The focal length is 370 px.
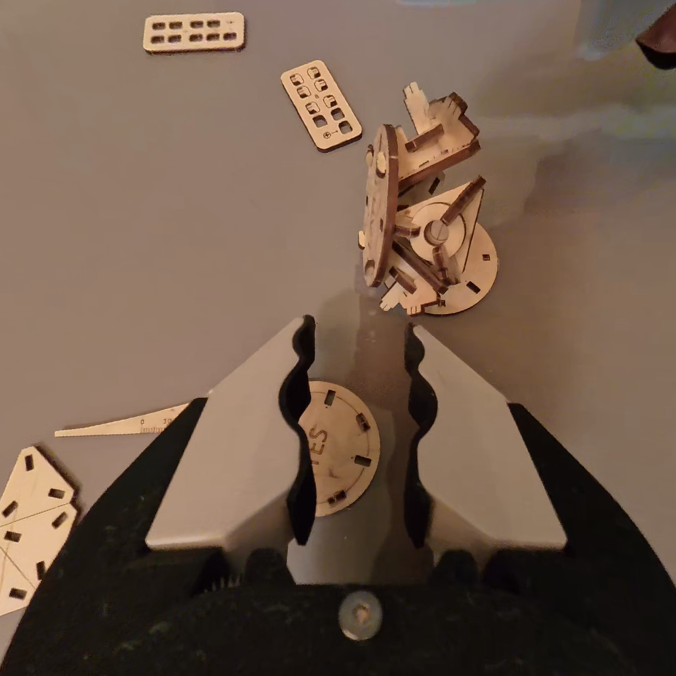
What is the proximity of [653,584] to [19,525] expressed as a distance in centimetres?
19.7

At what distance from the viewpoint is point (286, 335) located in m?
0.123

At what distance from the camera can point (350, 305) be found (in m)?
0.169

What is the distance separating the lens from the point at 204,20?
0.738 feet

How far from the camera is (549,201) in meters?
0.178

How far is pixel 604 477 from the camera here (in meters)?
0.137

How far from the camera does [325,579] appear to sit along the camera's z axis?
0.135 meters

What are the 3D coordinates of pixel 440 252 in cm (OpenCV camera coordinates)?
(3.1, -2.5, 11.2)

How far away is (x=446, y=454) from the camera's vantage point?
2.99 inches

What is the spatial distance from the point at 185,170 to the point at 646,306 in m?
0.228

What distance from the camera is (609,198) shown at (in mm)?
176

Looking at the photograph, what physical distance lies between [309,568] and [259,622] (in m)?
0.102

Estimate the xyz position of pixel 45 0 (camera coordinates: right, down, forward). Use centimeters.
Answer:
(-16.5, -19.1, 24.1)

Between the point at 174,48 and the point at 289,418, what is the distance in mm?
231

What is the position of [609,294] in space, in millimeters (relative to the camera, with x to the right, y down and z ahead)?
(124, -20, 161)

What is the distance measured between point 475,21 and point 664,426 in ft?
0.769

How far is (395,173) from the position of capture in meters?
0.111

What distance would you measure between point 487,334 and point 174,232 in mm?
154
